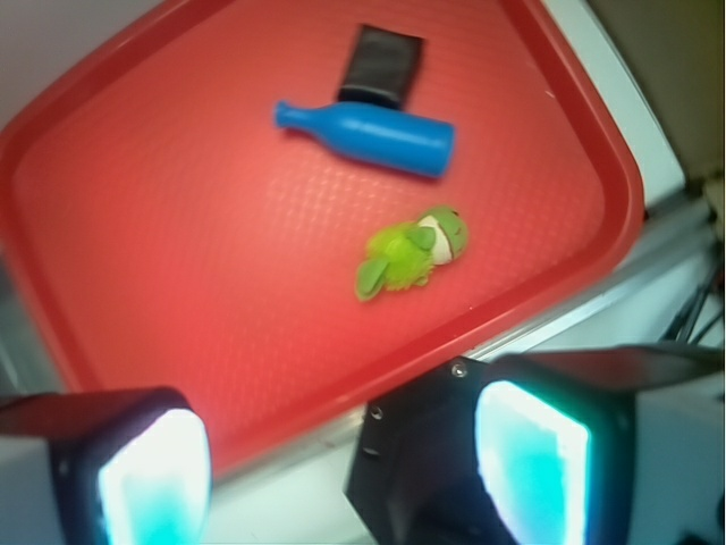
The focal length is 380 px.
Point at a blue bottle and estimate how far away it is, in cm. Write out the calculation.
Pixel: (377, 135)
Edges: (276, 111), (452, 153)
Apparent size = sqrt((452 - 276)**2 + (153 - 111)**2) = 181 px
Physical size ~ 10.8 cm
Depth = focal length * physical size / apparent size = 380 * 10.8 / 181 = 22.7 cm
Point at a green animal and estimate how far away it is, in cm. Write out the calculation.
Pixel: (404, 252)
Edges: (356, 277), (468, 230)
Apparent size = sqrt((468 - 356)**2 + (277 - 230)**2) = 121 px
Physical size ~ 7.0 cm
Depth = focal length * physical size / apparent size = 380 * 7.0 / 121 = 22.0 cm
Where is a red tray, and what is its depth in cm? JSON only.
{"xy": [185, 237], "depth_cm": 25.8}
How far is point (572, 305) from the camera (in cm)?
23.0
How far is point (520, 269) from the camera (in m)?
0.24
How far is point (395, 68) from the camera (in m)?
0.22
